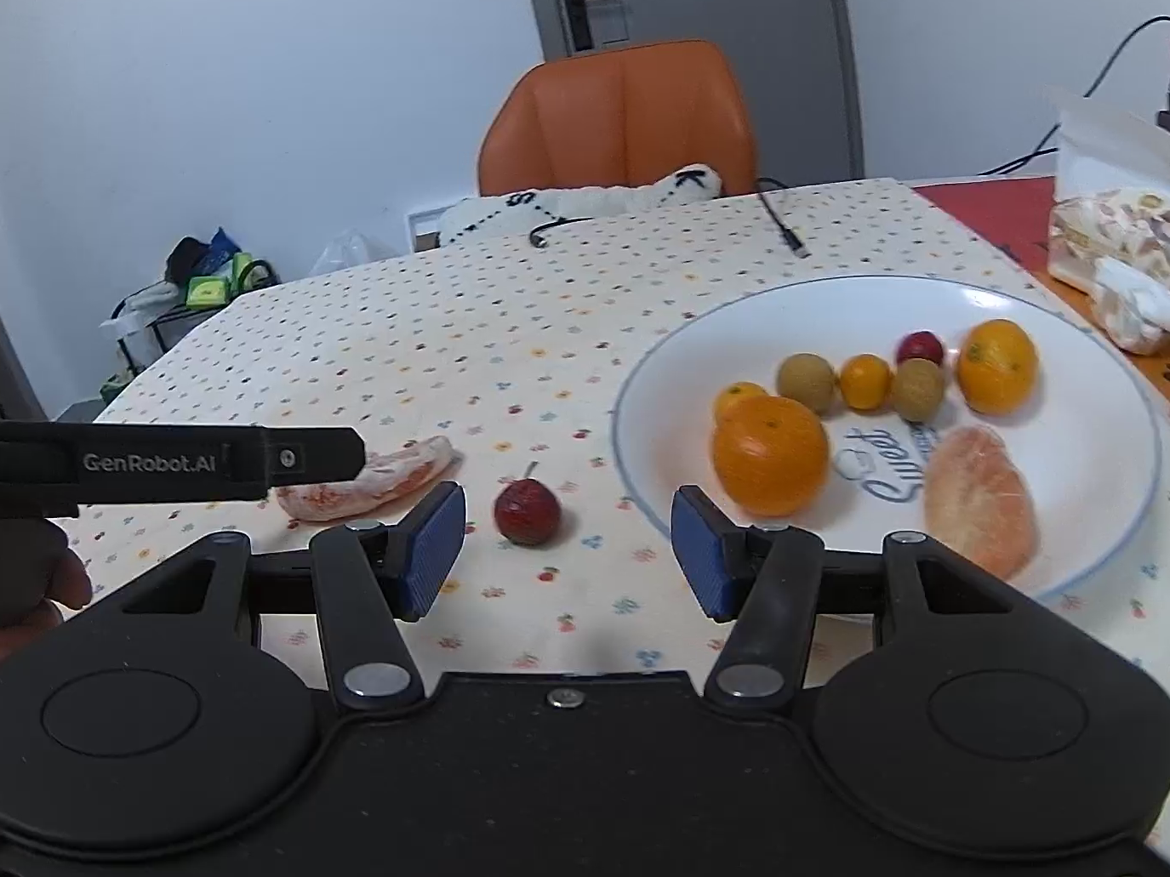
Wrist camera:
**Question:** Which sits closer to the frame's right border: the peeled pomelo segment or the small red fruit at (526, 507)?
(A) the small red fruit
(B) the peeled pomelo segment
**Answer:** (B) the peeled pomelo segment

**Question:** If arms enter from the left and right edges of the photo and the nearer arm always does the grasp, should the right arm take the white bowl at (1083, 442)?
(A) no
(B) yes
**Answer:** (B) yes

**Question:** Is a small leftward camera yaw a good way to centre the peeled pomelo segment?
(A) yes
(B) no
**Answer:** (B) no

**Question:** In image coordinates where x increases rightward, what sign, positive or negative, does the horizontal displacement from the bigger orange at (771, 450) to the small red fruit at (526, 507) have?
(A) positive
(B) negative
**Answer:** (B) negative

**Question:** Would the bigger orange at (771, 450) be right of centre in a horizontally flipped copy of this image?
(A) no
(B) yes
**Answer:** (A) no

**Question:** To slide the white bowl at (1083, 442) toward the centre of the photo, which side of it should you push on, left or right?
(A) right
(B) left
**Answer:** (A) right

